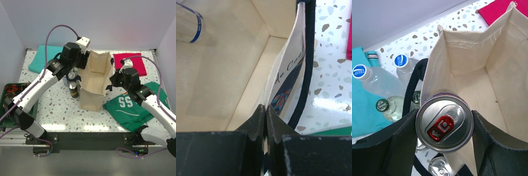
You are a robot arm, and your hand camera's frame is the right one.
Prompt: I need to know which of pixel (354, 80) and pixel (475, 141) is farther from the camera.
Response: Pixel (354, 80)

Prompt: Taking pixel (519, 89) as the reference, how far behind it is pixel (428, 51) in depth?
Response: 0.22 metres

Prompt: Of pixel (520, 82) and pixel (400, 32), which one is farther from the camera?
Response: Pixel (400, 32)

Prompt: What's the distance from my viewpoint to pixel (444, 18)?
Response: 0.54 metres

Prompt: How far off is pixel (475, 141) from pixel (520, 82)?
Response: 0.22 metres

